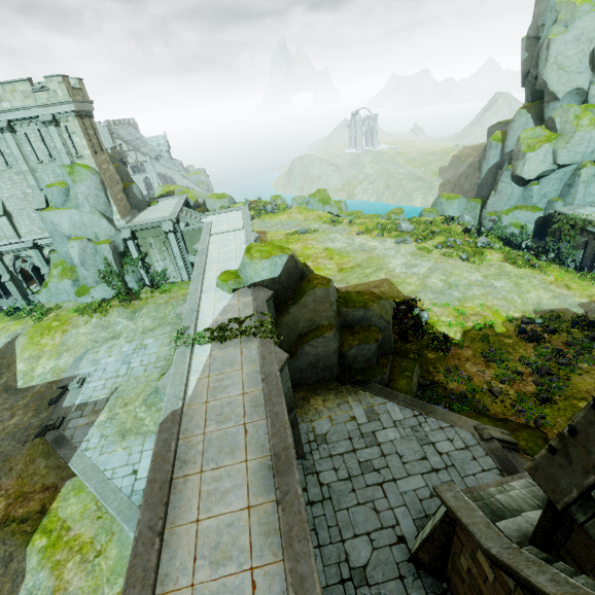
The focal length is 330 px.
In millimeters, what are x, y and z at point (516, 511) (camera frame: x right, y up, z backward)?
(5309, -5165, -8150)

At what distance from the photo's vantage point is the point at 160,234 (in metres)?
28.6

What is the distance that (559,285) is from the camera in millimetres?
24635

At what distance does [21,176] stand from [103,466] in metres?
23.3

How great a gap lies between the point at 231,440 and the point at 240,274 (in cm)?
1048

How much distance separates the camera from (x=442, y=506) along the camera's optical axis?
9.62 m

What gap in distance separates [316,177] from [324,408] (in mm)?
70656

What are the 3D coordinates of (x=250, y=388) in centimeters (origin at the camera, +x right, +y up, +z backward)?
(-170, -328, -1204)

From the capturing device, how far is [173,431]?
1058 cm

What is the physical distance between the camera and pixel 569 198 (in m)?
28.6

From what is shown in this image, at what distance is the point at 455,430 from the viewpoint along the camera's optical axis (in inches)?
585

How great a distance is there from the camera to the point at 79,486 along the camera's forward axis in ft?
51.9

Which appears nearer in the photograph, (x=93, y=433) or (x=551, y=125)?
(x=93, y=433)

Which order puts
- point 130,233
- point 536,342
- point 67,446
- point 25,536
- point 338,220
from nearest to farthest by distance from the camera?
point 25,536
point 67,446
point 536,342
point 130,233
point 338,220

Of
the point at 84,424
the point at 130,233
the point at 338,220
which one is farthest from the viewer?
the point at 338,220

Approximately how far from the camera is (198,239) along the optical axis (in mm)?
29825

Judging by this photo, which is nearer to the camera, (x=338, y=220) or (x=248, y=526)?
(x=248, y=526)

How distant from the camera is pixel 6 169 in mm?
24820

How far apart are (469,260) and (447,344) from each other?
1047 cm

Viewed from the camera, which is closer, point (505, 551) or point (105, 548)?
point (505, 551)

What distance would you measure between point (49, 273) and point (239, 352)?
23.5 meters

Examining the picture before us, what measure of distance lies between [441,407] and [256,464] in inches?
448

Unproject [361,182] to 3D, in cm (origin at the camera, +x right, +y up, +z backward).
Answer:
(1429, 2559, -7244)
